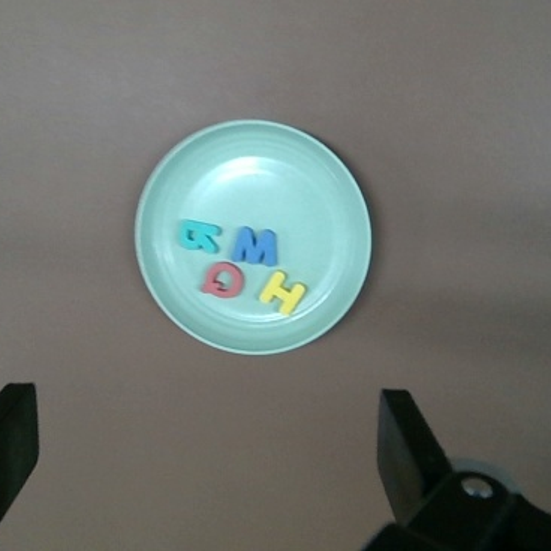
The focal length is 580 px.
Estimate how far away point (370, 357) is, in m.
0.508
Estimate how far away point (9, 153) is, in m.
0.544
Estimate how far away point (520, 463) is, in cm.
49.6
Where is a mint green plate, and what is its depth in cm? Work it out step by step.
Position in the image: (256, 175)
Edges: (135, 237), (370, 237)
Span in pixels = 370 - 135 = 235 px
Physical span: about 20.0 cm
Distance from the camera = focal length * physical span / span in pixels = 580 * 20.0 / 235 = 49.4 cm
